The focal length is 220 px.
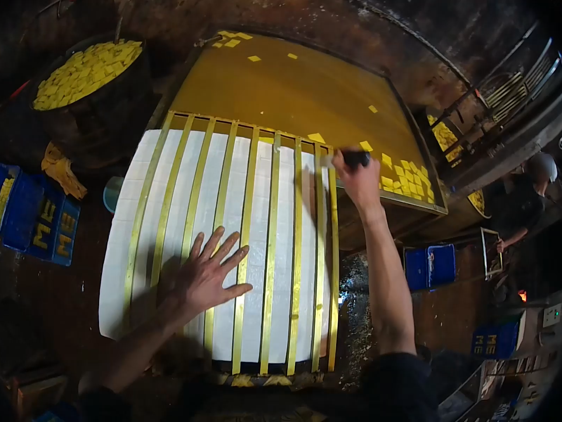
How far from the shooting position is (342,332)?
135.6 cm

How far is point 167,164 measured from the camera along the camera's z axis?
1.423ft

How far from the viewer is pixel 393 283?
0.305m

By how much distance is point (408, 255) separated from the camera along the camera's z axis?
1.546m

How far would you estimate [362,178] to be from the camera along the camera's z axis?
34.0cm

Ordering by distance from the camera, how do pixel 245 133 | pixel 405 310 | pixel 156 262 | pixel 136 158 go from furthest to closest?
pixel 245 133
pixel 136 158
pixel 156 262
pixel 405 310

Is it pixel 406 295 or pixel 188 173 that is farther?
pixel 188 173

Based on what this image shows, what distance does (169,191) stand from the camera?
1.321 ft

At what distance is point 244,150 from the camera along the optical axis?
50.0 centimetres

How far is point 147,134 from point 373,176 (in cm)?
51.0

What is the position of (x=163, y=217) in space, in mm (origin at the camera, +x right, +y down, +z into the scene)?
(-232, 13, 385)

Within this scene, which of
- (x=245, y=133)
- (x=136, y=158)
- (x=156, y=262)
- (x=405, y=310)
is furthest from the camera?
(x=245, y=133)

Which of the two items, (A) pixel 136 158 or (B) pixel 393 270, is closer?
(B) pixel 393 270

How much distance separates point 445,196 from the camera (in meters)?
0.824

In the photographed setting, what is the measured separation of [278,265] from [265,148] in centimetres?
28.2

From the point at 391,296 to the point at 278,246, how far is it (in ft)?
0.820

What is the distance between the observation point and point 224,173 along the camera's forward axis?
0.465m

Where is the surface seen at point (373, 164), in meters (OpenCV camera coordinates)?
(0.160, -0.079, 0.343)

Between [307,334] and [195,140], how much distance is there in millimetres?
506

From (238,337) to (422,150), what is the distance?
1155mm

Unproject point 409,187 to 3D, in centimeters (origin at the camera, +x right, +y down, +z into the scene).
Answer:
(56.1, -10.3, 81.8)

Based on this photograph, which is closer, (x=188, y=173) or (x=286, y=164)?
(x=188, y=173)

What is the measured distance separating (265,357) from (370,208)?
344 millimetres
